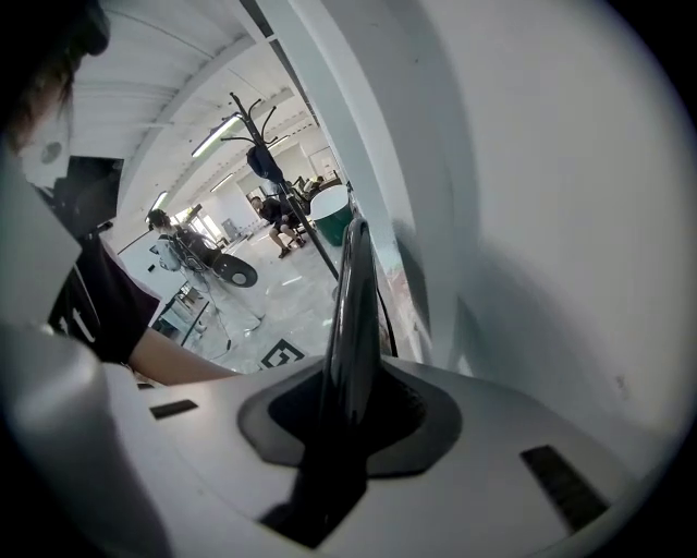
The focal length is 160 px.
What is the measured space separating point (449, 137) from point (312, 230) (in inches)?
47.25

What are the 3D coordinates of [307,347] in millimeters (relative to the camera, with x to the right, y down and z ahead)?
(-372, 596, 1287)

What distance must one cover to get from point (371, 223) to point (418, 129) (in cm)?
96.6

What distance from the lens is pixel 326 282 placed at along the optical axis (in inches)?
73.51

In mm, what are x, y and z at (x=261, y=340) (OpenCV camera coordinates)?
(-953, 683, 1545)

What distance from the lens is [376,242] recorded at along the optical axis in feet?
3.590

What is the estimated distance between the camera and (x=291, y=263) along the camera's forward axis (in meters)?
2.692

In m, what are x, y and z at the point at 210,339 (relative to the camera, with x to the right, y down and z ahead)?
(-2.147, 0.965, 1.949)

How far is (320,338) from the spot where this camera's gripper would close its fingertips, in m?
1.316

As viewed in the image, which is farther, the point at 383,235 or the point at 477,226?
the point at 383,235

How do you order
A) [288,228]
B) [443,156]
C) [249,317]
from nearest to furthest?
[443,156]
[249,317]
[288,228]

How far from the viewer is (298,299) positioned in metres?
1.831

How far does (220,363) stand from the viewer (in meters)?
1.497

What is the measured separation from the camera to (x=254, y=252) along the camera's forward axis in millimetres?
3575

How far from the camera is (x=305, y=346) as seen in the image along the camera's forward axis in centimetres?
130.2

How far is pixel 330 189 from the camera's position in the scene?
112.30 inches

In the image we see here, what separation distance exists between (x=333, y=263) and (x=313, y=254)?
0.621m

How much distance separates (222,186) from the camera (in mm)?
4271

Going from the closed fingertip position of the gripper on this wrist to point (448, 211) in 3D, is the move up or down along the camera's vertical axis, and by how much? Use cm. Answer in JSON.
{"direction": "up", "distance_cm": 10.1}

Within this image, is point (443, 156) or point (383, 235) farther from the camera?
point (383, 235)

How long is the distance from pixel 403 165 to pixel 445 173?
0.030 meters

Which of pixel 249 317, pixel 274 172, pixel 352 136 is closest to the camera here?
pixel 352 136

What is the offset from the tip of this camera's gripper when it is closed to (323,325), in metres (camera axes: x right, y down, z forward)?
(-0.241, 0.383, 1.298)

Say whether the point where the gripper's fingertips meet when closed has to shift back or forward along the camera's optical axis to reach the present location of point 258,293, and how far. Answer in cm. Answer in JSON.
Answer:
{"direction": "forward", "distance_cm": 224.6}

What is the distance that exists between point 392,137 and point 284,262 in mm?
3008

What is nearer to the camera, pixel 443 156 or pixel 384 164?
pixel 443 156

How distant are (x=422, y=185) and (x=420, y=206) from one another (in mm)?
16
